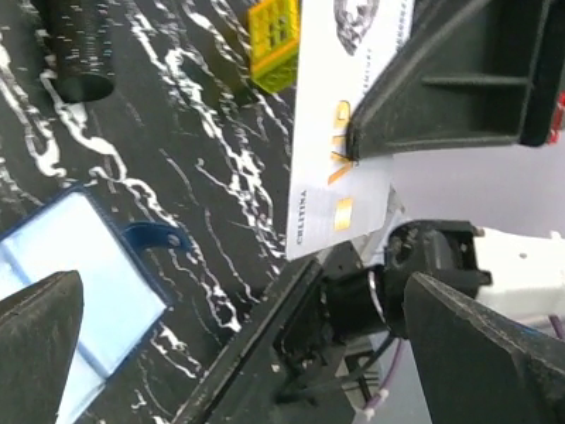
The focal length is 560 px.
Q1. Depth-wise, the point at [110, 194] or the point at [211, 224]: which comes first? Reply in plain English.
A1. The point at [110, 194], it seems.

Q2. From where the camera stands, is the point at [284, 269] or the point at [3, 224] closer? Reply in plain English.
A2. The point at [3, 224], it seems.

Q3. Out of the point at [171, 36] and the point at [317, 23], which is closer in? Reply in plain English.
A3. The point at [317, 23] is nearer.

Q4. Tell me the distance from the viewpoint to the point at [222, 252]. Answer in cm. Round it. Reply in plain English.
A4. Maybe 45 centimeters.

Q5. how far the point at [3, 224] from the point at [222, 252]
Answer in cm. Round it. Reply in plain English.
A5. Around 18 centimeters, point to point.

